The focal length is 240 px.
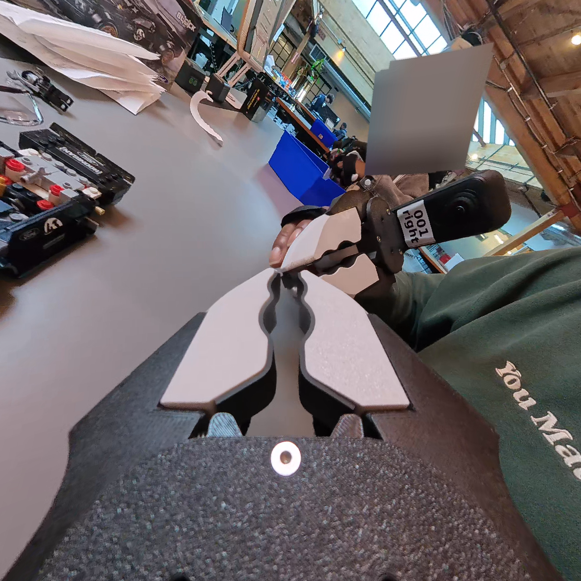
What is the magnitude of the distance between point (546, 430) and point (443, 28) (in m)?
5.757

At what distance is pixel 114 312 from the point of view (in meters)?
0.164

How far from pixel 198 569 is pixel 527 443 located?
291mm

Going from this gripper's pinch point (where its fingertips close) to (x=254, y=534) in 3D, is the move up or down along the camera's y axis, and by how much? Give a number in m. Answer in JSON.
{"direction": "down", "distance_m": 0.049}

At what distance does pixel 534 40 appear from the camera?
128.51 inches

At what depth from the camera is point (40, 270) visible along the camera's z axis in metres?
0.151

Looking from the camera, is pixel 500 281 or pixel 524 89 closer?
pixel 500 281

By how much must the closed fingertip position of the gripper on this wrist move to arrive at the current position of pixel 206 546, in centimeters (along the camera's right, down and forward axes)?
(-1.2, 5.0, -10.5)

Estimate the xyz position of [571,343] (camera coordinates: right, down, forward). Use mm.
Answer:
(264, 49, 229)

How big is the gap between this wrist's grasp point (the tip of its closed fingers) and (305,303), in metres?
0.047

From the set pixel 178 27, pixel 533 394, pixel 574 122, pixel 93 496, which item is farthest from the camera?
pixel 574 122

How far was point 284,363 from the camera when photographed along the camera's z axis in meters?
0.241

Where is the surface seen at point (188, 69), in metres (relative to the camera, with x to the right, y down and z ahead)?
(-0.261, -0.564, 0.621)

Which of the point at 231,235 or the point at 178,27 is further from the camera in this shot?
the point at 178,27

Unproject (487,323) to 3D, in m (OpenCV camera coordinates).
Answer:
(0.227, 0.039, 0.282)

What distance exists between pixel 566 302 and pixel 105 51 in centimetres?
60.5

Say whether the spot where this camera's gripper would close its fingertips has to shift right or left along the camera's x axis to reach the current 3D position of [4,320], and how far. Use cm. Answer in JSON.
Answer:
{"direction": "left", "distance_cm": 14.6}

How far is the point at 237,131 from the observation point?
28.35 inches

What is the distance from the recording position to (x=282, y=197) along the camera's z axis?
595mm

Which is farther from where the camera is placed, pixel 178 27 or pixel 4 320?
pixel 178 27

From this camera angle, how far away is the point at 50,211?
150 mm

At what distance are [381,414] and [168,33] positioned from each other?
2.125 feet

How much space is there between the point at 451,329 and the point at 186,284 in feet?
1.055

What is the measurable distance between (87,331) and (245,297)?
11.5cm

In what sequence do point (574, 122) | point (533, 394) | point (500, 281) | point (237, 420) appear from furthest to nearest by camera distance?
1. point (574, 122)
2. point (500, 281)
3. point (533, 394)
4. point (237, 420)

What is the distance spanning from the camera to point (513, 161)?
4.875 metres

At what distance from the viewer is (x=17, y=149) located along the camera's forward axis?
0.633 feet
